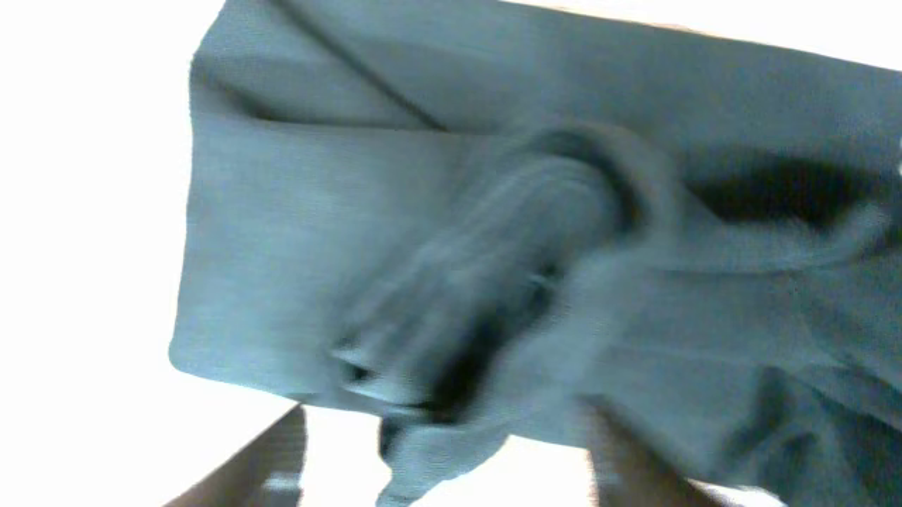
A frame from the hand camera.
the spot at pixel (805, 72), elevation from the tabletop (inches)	0
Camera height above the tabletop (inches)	6
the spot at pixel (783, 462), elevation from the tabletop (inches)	1
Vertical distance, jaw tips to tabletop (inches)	3
